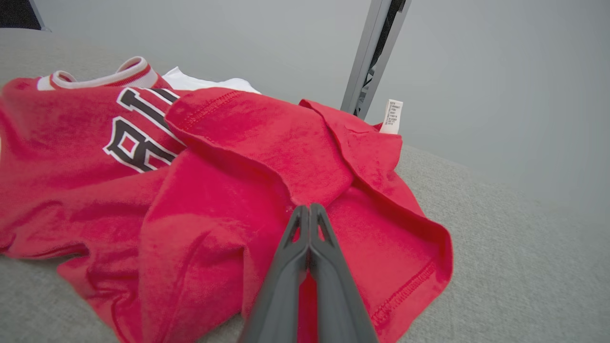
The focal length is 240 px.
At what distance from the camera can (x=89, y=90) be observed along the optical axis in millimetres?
142

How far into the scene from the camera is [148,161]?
0.482ft

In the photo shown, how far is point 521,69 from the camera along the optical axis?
413 millimetres

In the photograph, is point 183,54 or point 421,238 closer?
point 421,238

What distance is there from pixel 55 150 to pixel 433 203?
28.5 cm

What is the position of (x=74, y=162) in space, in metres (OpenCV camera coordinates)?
(-0.142, -0.017, 0.140)

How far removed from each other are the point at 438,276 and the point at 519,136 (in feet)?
1.72

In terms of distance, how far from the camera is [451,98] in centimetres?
48.5

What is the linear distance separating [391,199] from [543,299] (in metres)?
0.13

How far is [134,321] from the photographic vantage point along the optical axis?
0.10m

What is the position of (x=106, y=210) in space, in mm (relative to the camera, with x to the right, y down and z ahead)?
(-101, 10, 116)

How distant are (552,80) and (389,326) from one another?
22.40 inches

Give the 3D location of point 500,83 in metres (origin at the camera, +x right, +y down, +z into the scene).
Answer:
(0.378, -0.206, 0.438)

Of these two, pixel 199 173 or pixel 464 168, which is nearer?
pixel 199 173

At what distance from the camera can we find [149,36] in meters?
0.61

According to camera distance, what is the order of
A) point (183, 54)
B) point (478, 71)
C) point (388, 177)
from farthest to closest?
point (183, 54), point (478, 71), point (388, 177)

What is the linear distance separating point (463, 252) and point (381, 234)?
0.225 ft

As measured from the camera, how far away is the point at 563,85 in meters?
0.40

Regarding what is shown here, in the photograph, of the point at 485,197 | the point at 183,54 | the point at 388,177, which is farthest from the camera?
the point at 183,54

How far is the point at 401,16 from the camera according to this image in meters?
0.43

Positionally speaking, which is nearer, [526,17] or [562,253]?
[562,253]

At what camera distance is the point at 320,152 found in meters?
0.18

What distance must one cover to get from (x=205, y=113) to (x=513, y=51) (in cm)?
54.4
